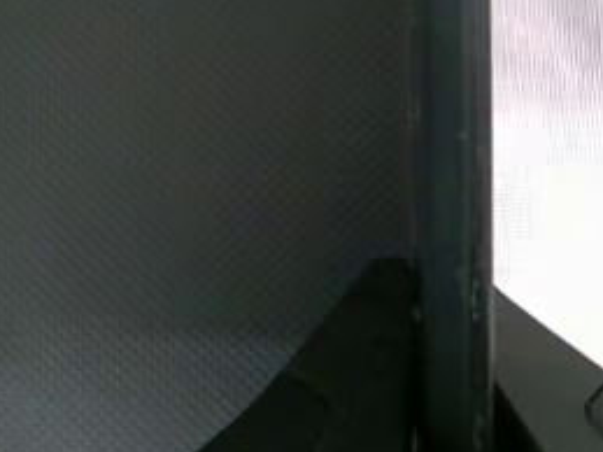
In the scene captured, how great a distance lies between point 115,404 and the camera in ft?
0.545

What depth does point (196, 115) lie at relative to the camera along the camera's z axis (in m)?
0.161

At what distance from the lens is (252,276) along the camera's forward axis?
0.160m

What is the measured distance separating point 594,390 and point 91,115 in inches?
4.59

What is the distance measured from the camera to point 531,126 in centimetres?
18.8

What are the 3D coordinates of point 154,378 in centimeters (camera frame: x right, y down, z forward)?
(-2.6, 2.7, 16.4)

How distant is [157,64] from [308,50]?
2.8 cm

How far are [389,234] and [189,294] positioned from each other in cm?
3.7

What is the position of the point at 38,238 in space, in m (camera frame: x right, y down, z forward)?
(-0.048, 0.002, 0.168)

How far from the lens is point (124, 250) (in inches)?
6.49

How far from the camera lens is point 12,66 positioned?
168 millimetres

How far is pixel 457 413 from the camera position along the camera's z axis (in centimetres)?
7.2

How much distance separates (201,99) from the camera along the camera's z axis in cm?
16.1

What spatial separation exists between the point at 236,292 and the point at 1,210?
0.047 meters

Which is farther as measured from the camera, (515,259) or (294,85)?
(515,259)

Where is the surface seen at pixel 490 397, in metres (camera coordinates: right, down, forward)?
(0.015, 0.013, 0.072)

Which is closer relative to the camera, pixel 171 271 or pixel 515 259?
pixel 171 271

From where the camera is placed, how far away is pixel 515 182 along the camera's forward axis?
18.8cm

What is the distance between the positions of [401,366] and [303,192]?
83 millimetres

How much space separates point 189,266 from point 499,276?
0.217 ft
